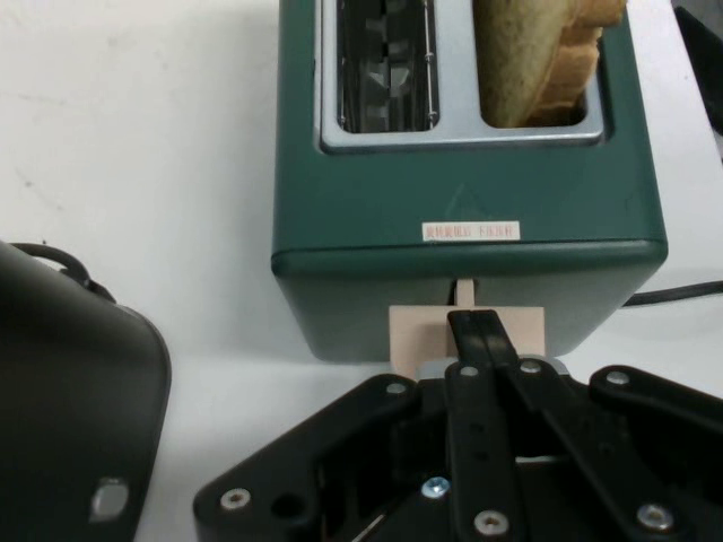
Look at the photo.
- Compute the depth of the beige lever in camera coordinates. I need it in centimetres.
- 21.6 centimetres.
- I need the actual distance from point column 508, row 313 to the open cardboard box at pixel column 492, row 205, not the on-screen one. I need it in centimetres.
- Not found.
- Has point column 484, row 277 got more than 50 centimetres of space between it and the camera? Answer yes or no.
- No.
